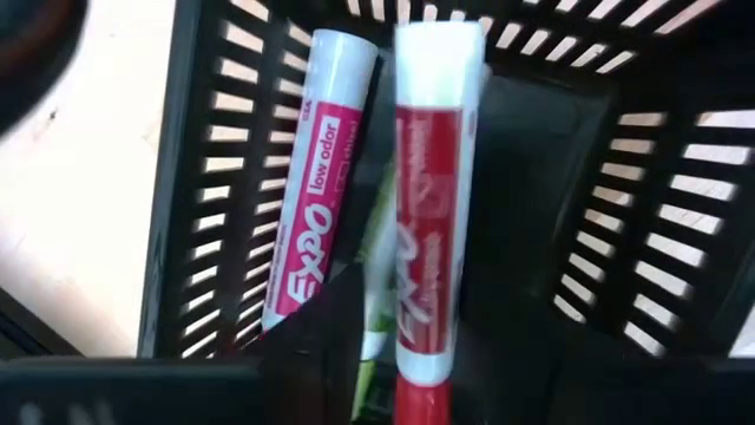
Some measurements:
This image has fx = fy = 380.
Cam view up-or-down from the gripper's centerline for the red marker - up
